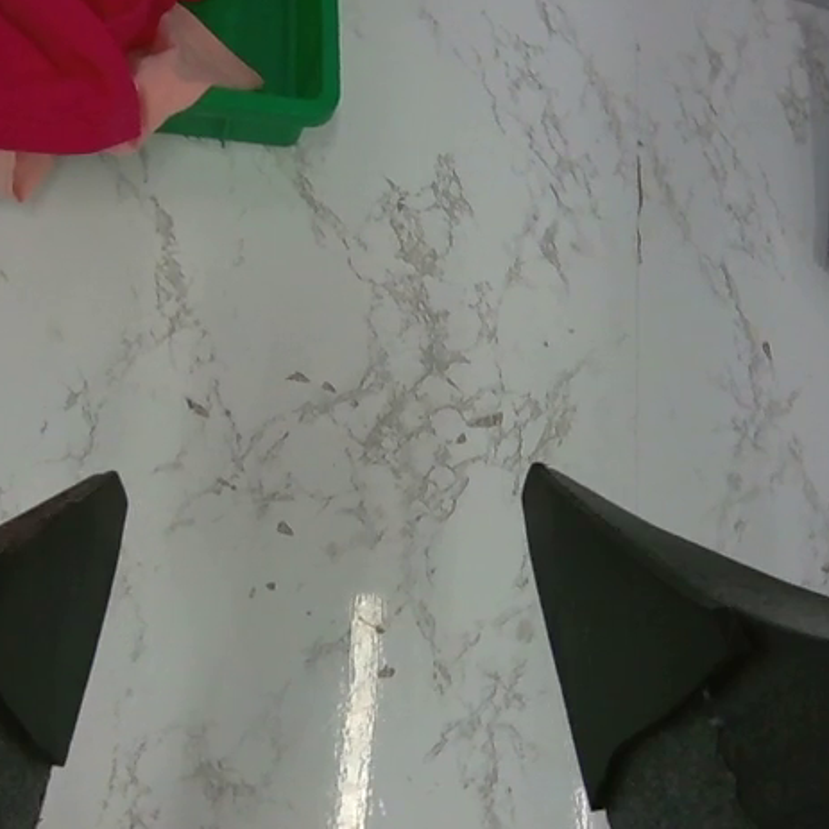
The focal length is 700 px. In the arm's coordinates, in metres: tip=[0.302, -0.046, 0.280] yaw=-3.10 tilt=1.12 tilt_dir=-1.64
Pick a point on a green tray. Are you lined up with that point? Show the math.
Green tray: pixel (276, 15)
Where the gripper would land if lowered straight down: (220, 535)
Gap right in the picture ~ 0.025 m
Gap up in the picture ~ 0.343 m
Picture right, in the arm's axes = (cos(yaw), sin(yaw)) = (cos(-3.10), sin(-3.10)) = (-0.999, -0.042)
Picture up, in the arm's axes = (-sin(yaw), cos(yaw)) = (0.042, -0.999)
Move = gap right * picture right + gap up * picture up = 0.025 * (-0.999, -0.042) + 0.343 * (0.042, -0.999) = (-0.011, -0.344) m
Goal = tip + move = (0.302, -0.046) + (-0.011, -0.344) = (0.291, -0.390) m
Length of the move = sqrt((-0.011)**2 + (-0.344)**2) = 0.344 m
Lined up (within 0.02 m)? 0.344 >= 0.02, so no
